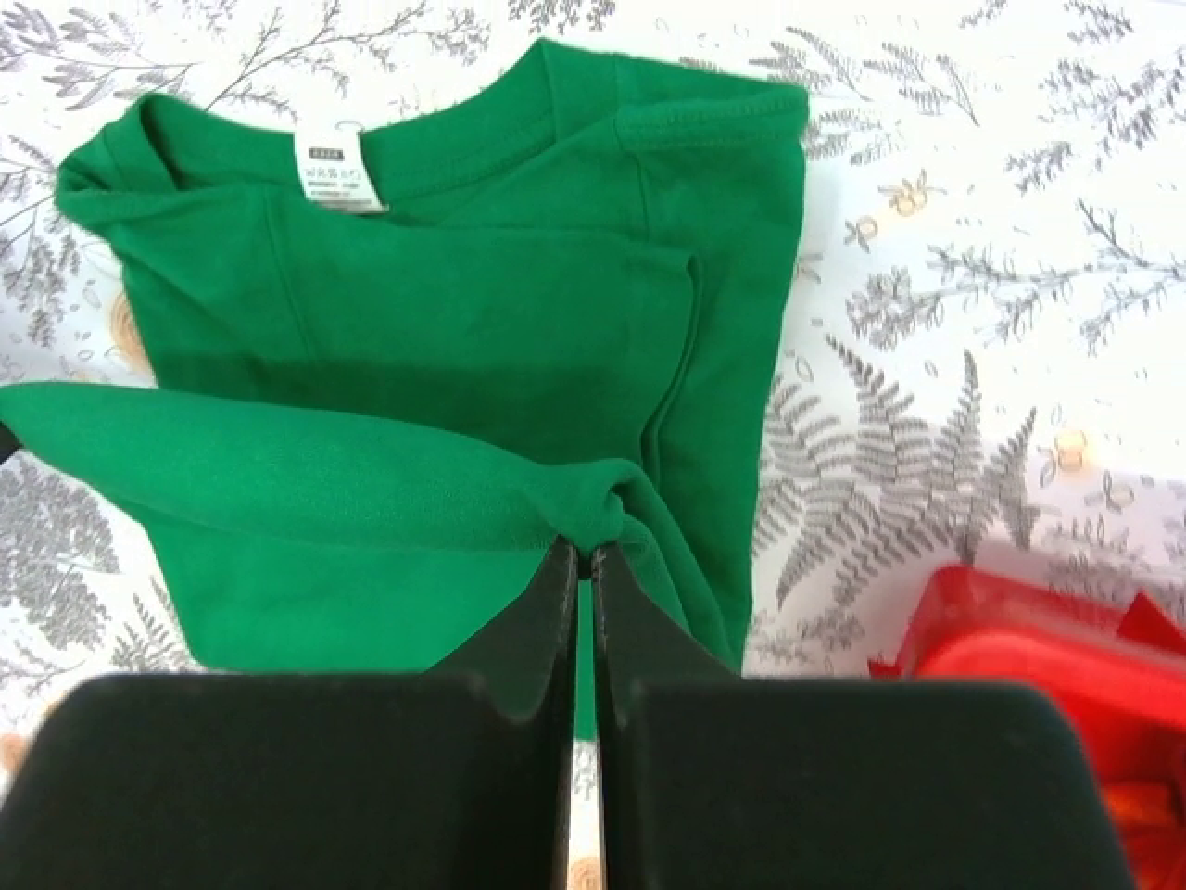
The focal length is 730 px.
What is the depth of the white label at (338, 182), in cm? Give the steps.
Real size ≈ 2.9 cm
Opposite edges: (319, 132), (349, 211)
Size in pixels = √((349 − 319)² + (211 − 132)²) = 85 px
Depth = focal length × real size ÷ size in pixels = 730 × 2.9 ÷ 85 = 24.9 cm
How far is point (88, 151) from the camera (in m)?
0.274
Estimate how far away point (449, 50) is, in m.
0.243
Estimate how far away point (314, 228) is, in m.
0.269
